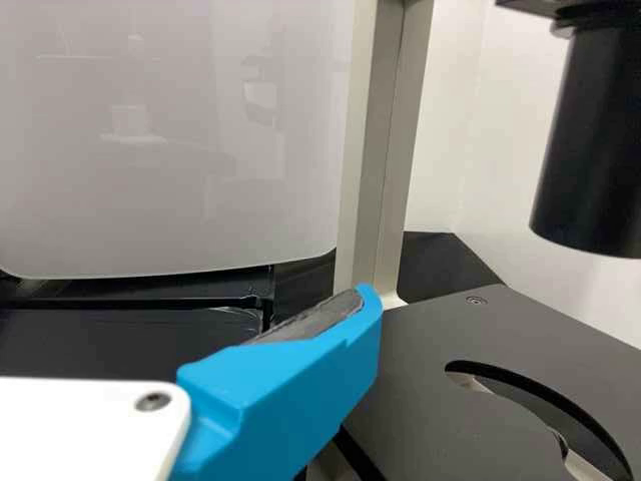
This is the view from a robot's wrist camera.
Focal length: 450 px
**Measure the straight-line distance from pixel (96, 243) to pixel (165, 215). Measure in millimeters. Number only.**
56

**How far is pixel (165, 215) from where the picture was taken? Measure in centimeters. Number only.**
34.1

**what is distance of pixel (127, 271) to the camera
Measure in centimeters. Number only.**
35.7

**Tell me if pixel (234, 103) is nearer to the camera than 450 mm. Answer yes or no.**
Yes

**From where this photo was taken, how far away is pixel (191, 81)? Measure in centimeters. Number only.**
29.7

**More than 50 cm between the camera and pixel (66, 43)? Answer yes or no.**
No

